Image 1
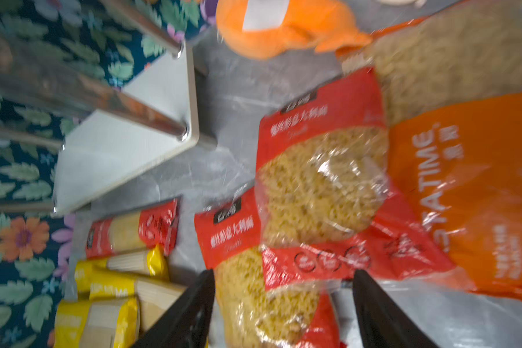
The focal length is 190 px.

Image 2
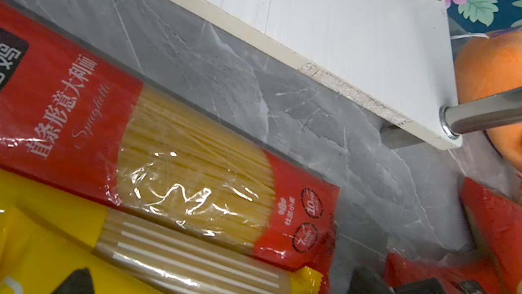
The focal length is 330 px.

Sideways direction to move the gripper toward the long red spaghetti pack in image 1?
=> right
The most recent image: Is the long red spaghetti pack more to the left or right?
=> left
